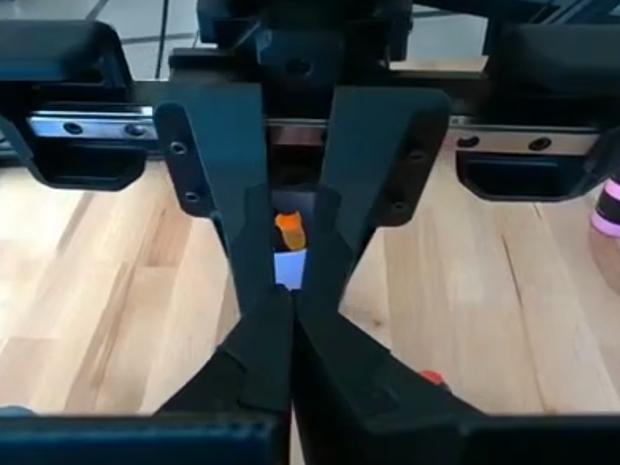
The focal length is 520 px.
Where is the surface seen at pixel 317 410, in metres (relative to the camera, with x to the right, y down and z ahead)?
(0.001, 0.027, 0.081)

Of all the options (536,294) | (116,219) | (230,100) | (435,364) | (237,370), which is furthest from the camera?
(116,219)

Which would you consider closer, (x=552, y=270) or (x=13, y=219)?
(x=552, y=270)

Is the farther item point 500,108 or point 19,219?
point 19,219

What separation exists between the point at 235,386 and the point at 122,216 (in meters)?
0.464

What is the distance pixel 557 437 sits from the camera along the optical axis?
3.8 centimetres

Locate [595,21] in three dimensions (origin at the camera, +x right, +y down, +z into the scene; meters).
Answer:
(0.284, -0.213, 0.550)

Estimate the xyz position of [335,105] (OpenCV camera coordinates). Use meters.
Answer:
(0.006, -0.032, 0.129)

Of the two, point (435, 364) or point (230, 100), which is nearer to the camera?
point (230, 100)

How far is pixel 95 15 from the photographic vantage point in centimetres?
309.0

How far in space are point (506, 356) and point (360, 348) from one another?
325 millimetres

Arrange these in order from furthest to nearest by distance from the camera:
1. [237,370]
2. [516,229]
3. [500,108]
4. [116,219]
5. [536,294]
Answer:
[116,219], [516,229], [536,294], [500,108], [237,370]

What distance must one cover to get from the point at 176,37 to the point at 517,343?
273.7 cm

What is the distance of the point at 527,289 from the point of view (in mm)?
408

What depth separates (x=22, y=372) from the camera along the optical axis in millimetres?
375

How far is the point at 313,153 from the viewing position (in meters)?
0.161

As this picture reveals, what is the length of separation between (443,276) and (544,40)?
0.981ft

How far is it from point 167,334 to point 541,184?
300mm

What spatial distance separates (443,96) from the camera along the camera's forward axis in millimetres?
129

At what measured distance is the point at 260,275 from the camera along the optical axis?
121 millimetres

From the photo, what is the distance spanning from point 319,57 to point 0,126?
0.323 ft

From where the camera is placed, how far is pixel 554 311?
39.4cm

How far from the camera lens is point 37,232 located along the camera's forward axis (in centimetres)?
48.3
